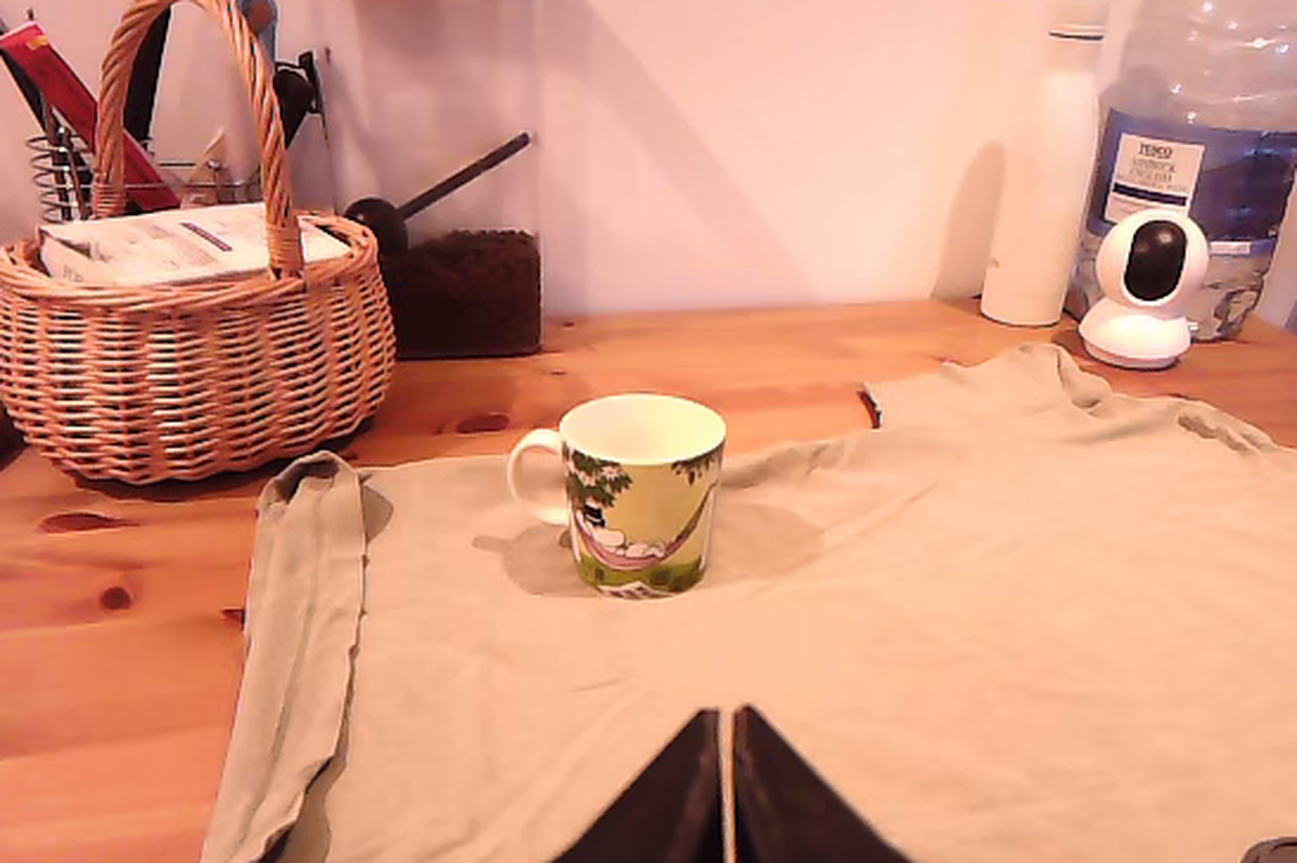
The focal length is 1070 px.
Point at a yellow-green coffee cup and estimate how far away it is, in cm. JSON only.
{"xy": [641, 491], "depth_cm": 50.0}
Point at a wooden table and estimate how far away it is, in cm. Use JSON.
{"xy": [58, 636], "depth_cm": 49.1}
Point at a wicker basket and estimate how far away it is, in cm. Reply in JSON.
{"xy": [197, 328], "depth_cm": 56.6}
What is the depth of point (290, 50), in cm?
77.3
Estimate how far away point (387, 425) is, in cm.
70.7
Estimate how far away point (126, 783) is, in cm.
41.1
